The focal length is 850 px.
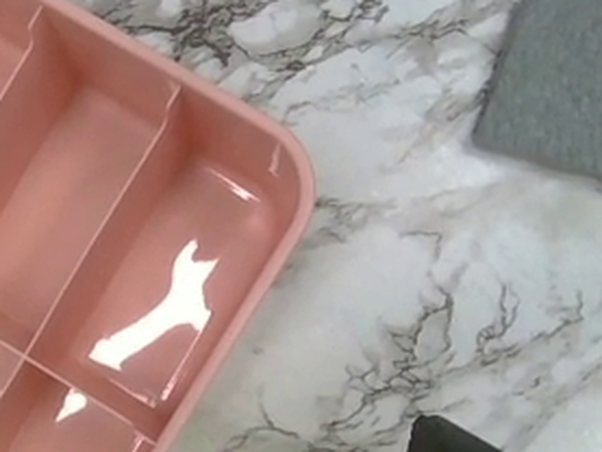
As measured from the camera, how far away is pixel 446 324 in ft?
1.25

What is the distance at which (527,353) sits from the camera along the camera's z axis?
38.0 centimetres

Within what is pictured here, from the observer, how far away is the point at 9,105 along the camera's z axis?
0.33m

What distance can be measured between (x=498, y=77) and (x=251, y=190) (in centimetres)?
11.9

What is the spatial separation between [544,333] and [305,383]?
105 millimetres

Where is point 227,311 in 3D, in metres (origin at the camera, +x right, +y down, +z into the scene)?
(-0.032, 0.038, 0.370)

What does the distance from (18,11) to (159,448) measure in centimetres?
18.0

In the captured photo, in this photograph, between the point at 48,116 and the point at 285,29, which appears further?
the point at 285,29

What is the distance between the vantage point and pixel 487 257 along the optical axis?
385 millimetres

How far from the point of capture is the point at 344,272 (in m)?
0.38

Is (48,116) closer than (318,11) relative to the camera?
Yes

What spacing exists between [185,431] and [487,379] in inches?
5.25

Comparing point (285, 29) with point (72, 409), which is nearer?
point (72, 409)

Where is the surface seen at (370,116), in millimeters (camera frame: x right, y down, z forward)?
(29, -47, 391)

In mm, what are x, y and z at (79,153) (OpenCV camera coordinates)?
(-99, -33, 379)

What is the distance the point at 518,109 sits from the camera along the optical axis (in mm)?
394

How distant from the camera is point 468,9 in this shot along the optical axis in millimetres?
400

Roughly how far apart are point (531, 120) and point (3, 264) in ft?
0.79

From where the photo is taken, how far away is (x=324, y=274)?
14.97 inches

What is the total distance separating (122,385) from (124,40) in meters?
0.15

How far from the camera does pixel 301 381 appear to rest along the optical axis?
37.3 centimetres
